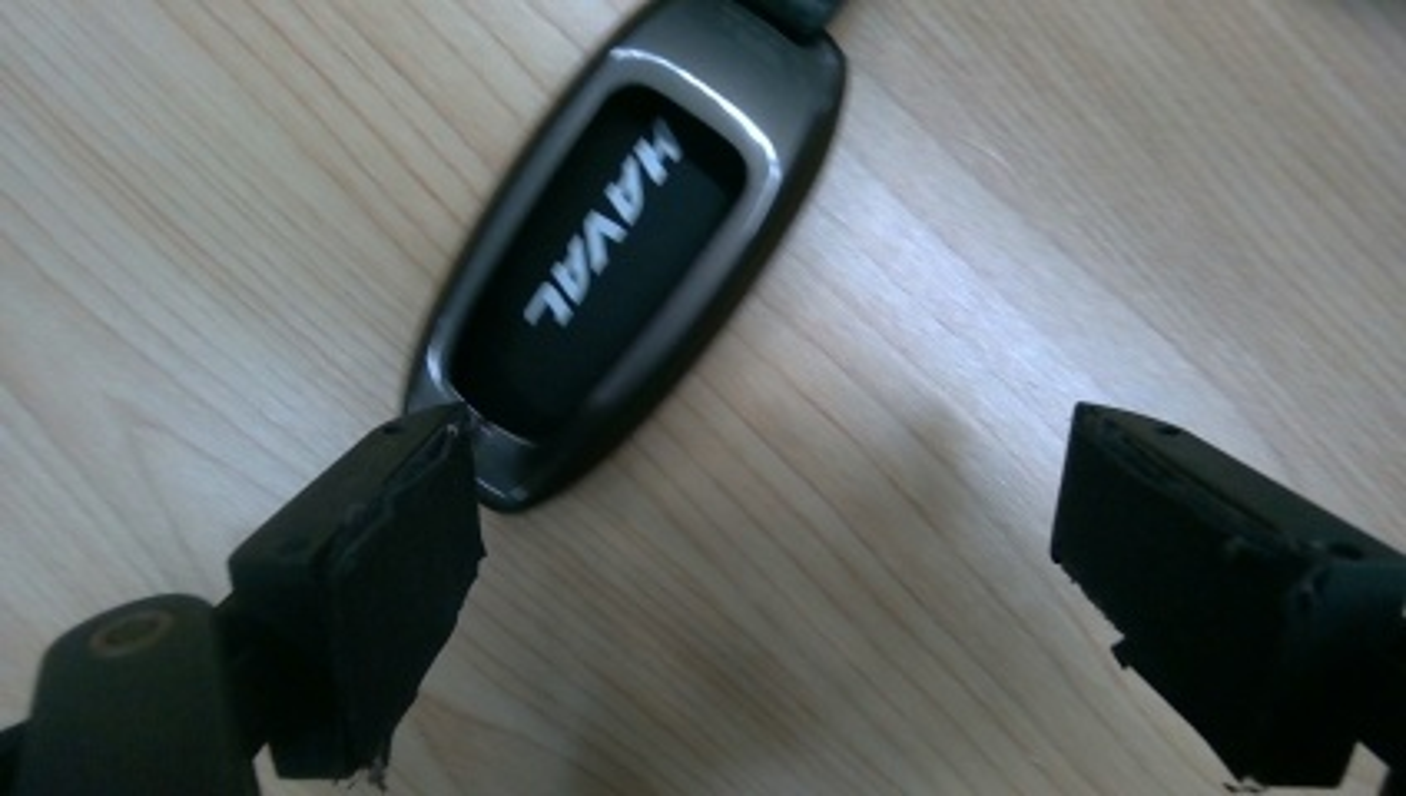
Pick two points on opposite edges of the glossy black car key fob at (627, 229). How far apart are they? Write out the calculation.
Real size ≈ 4.0 cm
Edges: (522, 154), (732, 304)
Apparent size = √((732 − 522)² + (304 − 154)²) = 258 px
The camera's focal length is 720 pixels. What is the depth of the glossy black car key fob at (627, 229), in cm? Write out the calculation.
Depth = focal length × real size ÷ apparent size = 720 × 4.0 ÷ 258 = 11.2 cm
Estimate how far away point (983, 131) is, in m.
0.12
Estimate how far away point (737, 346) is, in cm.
12.4
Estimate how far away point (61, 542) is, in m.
0.13
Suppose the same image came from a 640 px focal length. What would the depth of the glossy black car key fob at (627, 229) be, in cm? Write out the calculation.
Depth = focal length × real size ÷ apparent size = 640 × 4.0 ÷ 258 = 9.9 cm
